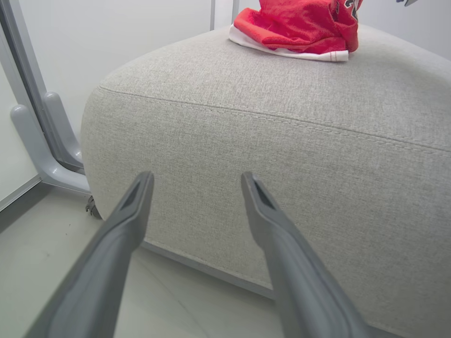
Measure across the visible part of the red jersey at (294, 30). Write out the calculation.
Actual size ≈ 17.0 cm
Endpoints: (229, 30), (357, 30)
Apparent size = 357 - 229 = 128 px
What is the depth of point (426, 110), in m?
0.19
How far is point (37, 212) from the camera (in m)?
0.54
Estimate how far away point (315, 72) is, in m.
0.24
